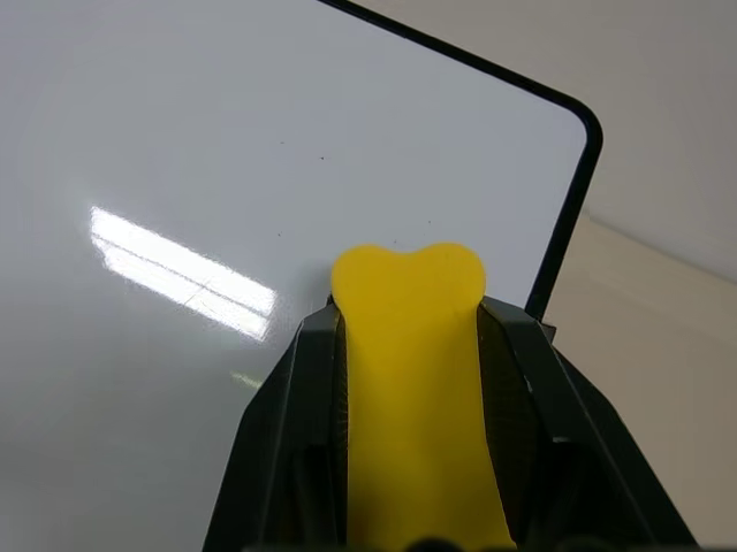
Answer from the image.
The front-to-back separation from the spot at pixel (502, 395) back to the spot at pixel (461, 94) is 2.6 inches.
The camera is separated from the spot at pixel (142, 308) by 4.9 inches.
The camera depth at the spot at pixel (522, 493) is 2.7 inches.
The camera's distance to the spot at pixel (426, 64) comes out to 5.7 inches.
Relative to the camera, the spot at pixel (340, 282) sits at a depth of 3.9 inches.
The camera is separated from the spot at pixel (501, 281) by 5.2 inches.
